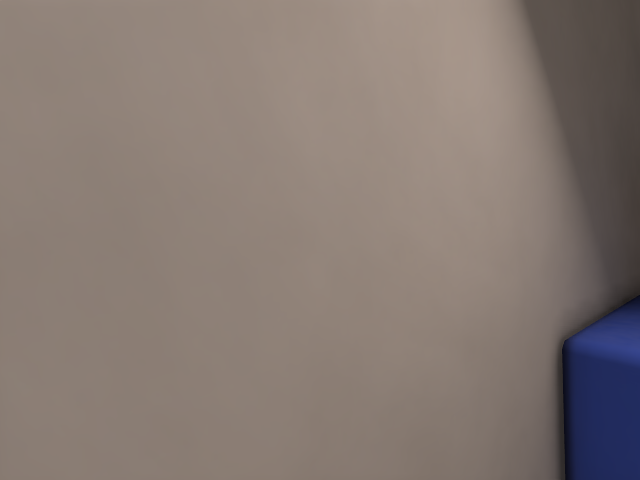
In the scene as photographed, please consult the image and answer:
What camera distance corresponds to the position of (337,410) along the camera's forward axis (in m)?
0.258

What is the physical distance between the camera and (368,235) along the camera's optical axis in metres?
0.276

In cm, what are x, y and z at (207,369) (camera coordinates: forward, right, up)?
(20.0, -6.6, -7.5)

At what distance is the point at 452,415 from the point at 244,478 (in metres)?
0.225

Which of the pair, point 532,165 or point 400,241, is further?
point 532,165

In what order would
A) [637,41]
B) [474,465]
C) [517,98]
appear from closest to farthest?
[474,465] < [517,98] < [637,41]

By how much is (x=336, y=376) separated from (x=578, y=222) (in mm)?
512

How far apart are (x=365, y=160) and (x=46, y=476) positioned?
26.3 cm

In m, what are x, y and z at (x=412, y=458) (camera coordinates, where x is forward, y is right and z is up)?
(0.309, 0.083, -0.196)

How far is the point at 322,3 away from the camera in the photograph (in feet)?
0.818

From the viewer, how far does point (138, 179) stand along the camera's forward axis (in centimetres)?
17.9

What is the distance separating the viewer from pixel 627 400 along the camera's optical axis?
0.439m

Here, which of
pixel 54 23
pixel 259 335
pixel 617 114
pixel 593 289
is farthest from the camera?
pixel 617 114

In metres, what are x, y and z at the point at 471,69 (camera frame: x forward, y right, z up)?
(0.365, 0.161, 0.181)

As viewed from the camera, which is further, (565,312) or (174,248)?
(565,312)

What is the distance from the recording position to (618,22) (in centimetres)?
67.4

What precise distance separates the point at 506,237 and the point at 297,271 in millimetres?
296

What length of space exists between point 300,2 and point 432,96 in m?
0.151

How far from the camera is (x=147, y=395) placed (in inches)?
7.15

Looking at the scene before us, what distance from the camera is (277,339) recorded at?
22.8cm

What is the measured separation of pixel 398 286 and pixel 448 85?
20.7cm

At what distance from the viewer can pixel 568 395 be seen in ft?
1.619

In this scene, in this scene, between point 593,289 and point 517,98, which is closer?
point 517,98
